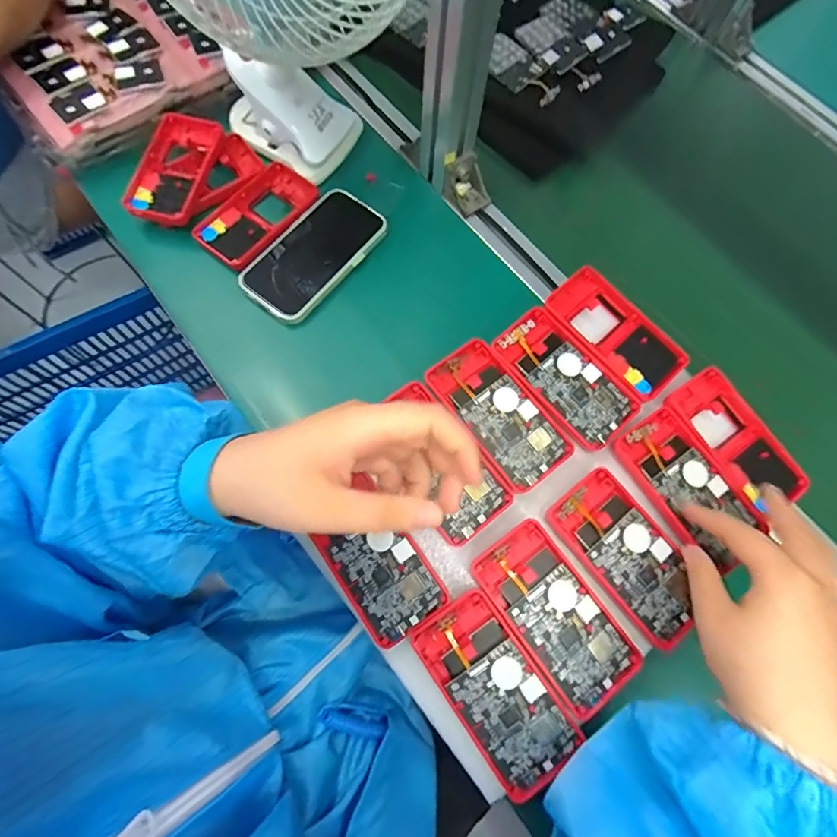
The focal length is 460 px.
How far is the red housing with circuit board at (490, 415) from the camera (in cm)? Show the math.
Edges: (451, 353), (549, 472)
True size ≈ 12.2 cm
Size in the image = √((549 − 451)² + (472 − 353)²) = 154 px
Distance = focal length × true size ÷ size in the image = 460 × 12.2 ÷ 154 = 36.4 cm
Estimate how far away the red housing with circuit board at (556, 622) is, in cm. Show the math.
Edges: (496, 543), (615, 694)
True size ≈ 13.3 cm
Size in the image = √((615 − 496)² + (694 − 543)²) = 192 px
Distance = focal length × true size ÷ size in the image = 460 × 13.3 ÷ 192 = 31.9 cm
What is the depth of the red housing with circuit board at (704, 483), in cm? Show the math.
Edges: (631, 429), (735, 566)
True size ≈ 13.4 cm
Size in the image = √((735 − 631)² + (566 − 429)²) = 172 px
Distance = focal length × true size ÷ size in the image = 460 × 13.4 ÷ 172 = 35.8 cm
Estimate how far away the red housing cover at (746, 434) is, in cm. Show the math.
Edges: (686, 382), (801, 498)
True size ≈ 13.4 cm
Size in the image = √((801 − 686)² + (498 − 382)²) = 163 px
Distance = focal length × true size ÷ size in the image = 460 × 13.4 ÷ 163 = 37.8 cm
